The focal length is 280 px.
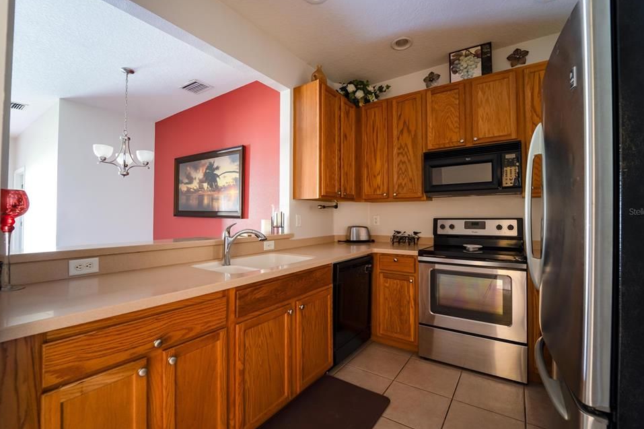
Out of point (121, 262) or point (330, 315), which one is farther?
point (330, 315)

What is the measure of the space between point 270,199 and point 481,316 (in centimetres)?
217

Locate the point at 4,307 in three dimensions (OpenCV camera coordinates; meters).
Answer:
(-1.01, 0.30, 0.90)

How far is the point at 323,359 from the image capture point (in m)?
1.95

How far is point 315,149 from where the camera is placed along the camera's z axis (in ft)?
8.02

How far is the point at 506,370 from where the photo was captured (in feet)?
6.45

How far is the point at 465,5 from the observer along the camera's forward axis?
1.99 m

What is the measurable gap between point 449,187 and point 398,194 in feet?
1.51

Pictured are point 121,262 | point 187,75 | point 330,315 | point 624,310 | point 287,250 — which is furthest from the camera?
point 187,75

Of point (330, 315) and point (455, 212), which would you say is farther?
point (455, 212)

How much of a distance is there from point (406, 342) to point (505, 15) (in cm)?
271

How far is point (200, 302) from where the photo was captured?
119cm

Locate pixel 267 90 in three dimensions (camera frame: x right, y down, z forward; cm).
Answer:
(-60, -136, 306)

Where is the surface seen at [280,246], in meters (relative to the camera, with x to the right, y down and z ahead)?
(-0.36, 0.27, 2.41)

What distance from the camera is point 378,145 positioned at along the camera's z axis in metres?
2.85

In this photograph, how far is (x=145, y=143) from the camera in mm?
4547

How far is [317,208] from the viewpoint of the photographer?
2.92m

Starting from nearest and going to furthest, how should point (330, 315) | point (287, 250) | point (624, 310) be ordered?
point (624, 310), point (330, 315), point (287, 250)

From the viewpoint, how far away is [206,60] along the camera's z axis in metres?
2.75

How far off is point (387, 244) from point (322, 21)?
2.04 m

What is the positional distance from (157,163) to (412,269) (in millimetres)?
4328

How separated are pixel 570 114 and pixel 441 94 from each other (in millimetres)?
1959

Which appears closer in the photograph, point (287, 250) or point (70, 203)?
point (287, 250)
